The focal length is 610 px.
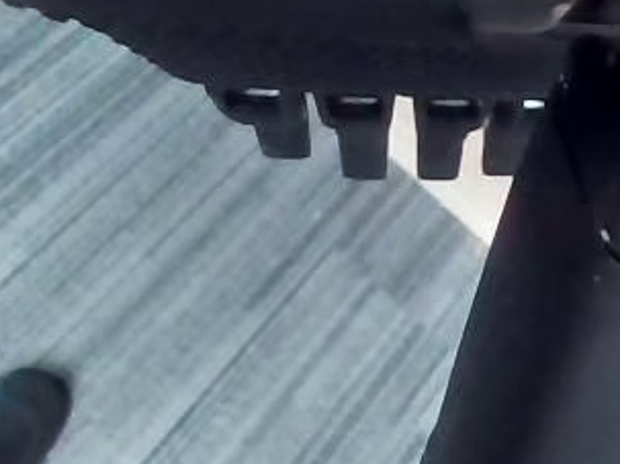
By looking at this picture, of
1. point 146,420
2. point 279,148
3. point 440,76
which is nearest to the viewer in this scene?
point 440,76

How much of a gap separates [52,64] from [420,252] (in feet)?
1.262

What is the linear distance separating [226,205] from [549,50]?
0.576 m

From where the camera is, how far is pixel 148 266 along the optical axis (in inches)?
24.10

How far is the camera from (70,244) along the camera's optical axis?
607 millimetres

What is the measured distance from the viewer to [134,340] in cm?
59.7

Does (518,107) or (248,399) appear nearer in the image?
(518,107)

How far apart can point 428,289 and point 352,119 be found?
0.541m

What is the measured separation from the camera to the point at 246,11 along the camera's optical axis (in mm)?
59

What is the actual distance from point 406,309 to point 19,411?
0.344m

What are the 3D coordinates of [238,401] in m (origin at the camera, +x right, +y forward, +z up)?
(-0.066, 0.598, -0.160)

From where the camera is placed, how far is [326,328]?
62.4 centimetres

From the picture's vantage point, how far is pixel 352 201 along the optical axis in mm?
656

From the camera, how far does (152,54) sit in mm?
80

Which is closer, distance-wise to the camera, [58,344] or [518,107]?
[518,107]

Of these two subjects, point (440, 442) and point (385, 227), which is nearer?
point (440, 442)

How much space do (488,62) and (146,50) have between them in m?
0.039

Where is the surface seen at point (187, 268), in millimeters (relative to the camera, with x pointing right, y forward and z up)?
(-111, 616, -36)

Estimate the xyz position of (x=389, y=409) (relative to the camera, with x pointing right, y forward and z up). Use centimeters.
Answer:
(7.9, 61.5, -18.2)

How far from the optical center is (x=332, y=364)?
61.7 centimetres

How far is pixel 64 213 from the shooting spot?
0.612m

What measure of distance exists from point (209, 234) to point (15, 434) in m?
0.224

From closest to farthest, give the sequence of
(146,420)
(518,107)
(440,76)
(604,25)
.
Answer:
(604,25)
(440,76)
(518,107)
(146,420)
